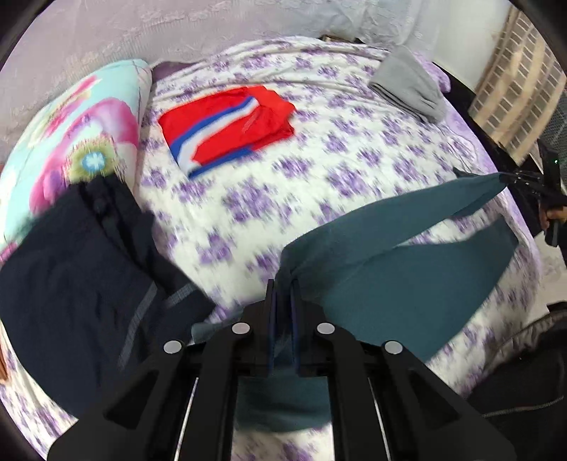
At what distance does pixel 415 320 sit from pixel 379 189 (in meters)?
0.216

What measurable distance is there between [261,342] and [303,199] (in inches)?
10.06

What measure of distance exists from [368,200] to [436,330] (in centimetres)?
22.6

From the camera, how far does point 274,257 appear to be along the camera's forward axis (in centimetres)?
26.6

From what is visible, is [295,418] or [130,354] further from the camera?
[295,418]

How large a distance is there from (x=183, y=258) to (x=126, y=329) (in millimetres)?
123

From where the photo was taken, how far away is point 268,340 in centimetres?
7.3

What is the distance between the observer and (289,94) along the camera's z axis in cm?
42.3

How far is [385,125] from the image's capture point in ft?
1.441

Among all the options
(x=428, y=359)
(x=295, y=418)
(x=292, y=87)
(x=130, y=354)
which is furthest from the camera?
(x=292, y=87)

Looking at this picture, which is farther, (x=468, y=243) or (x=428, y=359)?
(x=468, y=243)

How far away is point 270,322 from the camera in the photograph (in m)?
0.082

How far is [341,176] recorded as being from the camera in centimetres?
33.6

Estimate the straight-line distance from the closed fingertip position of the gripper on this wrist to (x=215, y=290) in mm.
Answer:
138

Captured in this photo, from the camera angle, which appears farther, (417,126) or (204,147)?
(417,126)

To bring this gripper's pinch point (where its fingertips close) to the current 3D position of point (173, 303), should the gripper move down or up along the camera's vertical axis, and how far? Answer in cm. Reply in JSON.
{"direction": "down", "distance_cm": 3.7}

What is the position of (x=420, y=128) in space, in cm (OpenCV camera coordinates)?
(38.9, -29.3, 46.9)

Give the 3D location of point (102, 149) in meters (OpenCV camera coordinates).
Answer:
(-0.233, -0.109, 0.196)

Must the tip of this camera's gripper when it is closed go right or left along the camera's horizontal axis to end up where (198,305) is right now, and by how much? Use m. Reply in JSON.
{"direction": "left", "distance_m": 0.088}

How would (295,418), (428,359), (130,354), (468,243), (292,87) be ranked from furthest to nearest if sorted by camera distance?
(292,87) → (468,243) → (428,359) → (295,418) → (130,354)

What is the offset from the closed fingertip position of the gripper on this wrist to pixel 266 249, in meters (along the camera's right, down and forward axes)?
(-0.018, -0.014, 0.139)

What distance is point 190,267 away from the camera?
0.809ft

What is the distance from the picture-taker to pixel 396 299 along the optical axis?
0.248 meters

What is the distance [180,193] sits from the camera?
0.941 ft

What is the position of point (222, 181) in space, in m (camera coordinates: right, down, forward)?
(-0.088, -0.076, 0.306)

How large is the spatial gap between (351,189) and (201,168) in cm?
23.6

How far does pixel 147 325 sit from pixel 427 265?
36.3 cm
